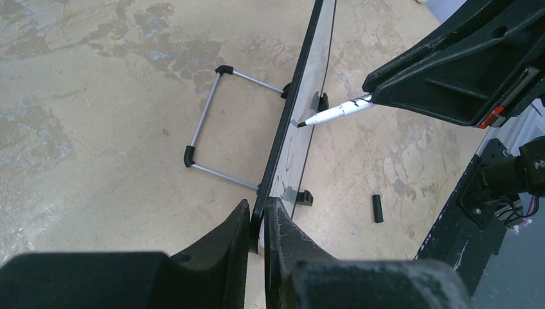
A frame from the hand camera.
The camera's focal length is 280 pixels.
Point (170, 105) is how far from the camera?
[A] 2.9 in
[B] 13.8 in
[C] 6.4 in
B
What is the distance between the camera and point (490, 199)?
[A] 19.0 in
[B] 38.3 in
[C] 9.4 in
A
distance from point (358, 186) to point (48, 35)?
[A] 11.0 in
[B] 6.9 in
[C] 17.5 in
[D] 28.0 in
C
